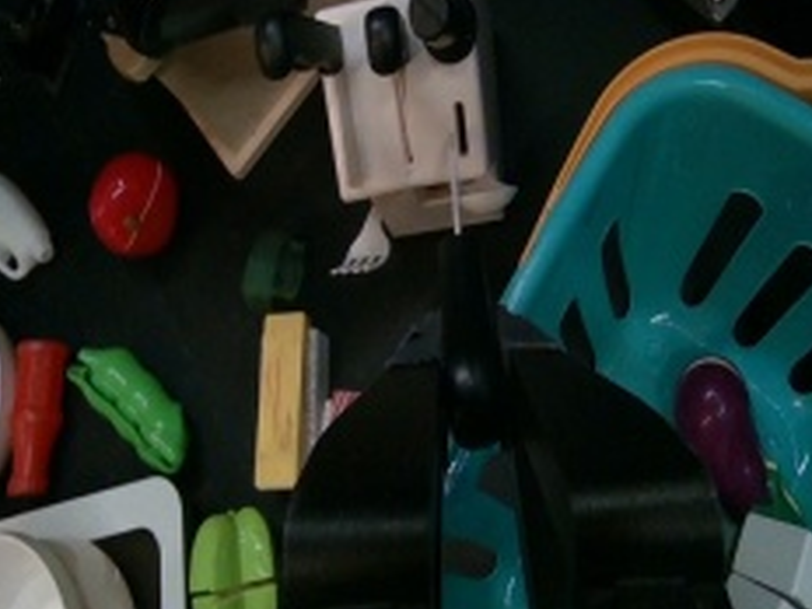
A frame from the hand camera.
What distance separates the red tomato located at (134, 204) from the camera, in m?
0.347 meters or so.
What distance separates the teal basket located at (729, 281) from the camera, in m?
0.276 meters or so.
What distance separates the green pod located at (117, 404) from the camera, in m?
0.337 meters or so.
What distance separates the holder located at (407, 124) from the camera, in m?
0.239 meters or so.
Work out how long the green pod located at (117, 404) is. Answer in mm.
It measures roughly 87 millimeters.
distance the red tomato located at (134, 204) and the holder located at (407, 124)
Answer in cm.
Somewhere around 21.1 centimeters.
